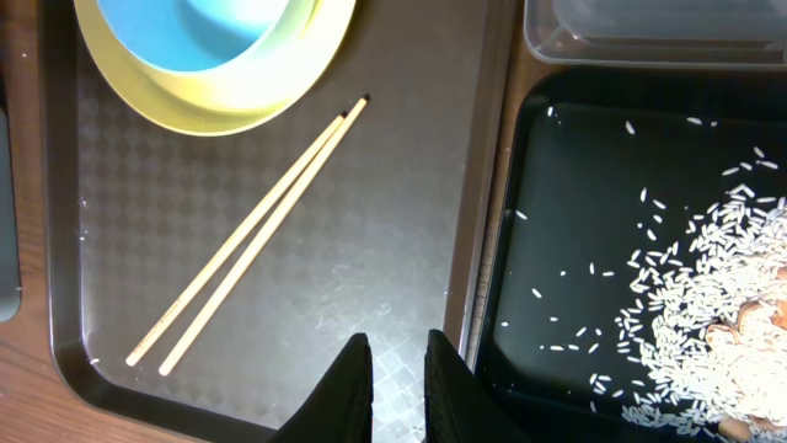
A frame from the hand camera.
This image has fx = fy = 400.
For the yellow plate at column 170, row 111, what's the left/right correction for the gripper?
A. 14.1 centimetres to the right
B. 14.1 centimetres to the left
B
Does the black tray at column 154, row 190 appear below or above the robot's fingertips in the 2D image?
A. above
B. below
A
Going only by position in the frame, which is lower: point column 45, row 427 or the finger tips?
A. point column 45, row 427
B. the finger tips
A
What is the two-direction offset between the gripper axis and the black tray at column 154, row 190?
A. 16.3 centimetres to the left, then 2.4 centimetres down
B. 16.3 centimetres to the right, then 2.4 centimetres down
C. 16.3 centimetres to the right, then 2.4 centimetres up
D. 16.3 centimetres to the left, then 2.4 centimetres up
A
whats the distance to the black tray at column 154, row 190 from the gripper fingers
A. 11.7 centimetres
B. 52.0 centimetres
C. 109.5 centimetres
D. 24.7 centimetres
D
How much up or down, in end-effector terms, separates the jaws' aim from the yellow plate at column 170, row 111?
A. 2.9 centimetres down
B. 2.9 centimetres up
B
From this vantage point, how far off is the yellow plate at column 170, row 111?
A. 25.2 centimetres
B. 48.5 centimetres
A
